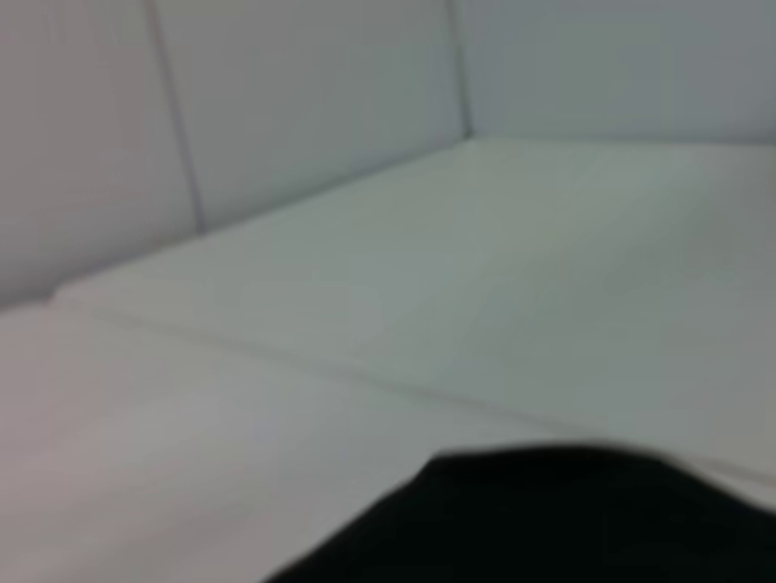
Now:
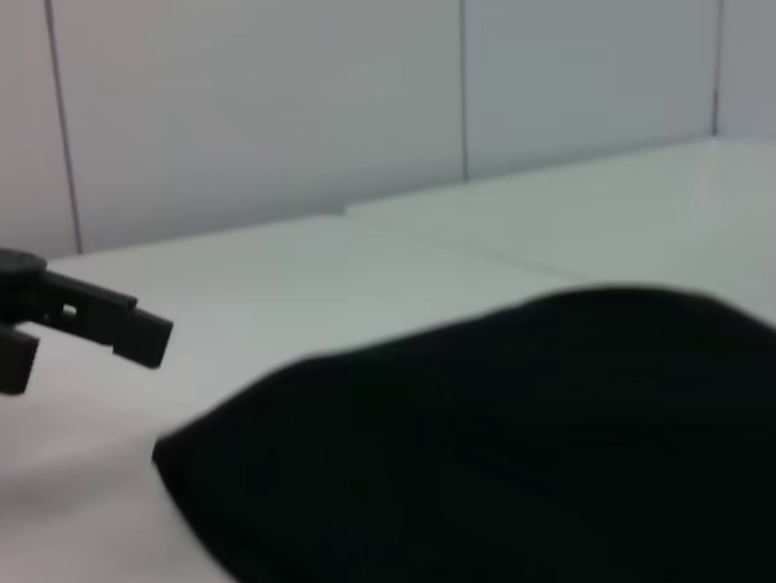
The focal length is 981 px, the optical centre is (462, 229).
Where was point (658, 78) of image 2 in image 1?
[401, 87]
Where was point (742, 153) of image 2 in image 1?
[494, 156]
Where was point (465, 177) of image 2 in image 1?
[200, 227]
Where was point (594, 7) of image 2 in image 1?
[319, 23]
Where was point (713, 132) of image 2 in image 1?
[467, 134]
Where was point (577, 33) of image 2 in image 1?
[303, 53]
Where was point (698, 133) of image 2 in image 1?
[451, 139]
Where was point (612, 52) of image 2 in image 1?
[347, 68]
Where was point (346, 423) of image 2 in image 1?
out of view
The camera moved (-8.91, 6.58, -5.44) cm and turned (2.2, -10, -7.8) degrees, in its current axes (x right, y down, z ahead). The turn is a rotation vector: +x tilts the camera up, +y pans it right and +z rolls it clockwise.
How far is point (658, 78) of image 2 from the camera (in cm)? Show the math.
Same point in image 1: (401, 87)
Lens distortion: small
With the camera's turn undone = (401, 87) rotated by (-2.2, 10, 7.8) degrees = (590, 129)
Parallax in x = 590 - 658 = -68 px
Pixels from centre = 590 - 462 = 128 px
Depth = (focal length * move right - pixels from centre * move ahead) / parallax = (981 * (-8.91) - 128 * (-5.44)) / (-68) = (-8740.71 - (-696.32)) / (-68) = -8044.39 / (-68) = 118.3 cm
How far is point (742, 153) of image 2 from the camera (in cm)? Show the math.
Same point in image 1: (494, 156)
Lens distortion: small
With the camera's turn undone = (494, 156) rotated by (-2.2, 10, 7.8) degrees = (675, 210)
Parallax in x = 675 - 742 = -67 px
Pixels from centre = 675 - 462 = 213 px
Depth = (focal length * move right - pixels from centre * move ahead) / parallax = (981 * (-8.91) - 213 * (-5.44)) / (-67) = (-8740.71 - (-1158.72)) / (-67) = -7581.99 / (-67) = 113.2 cm
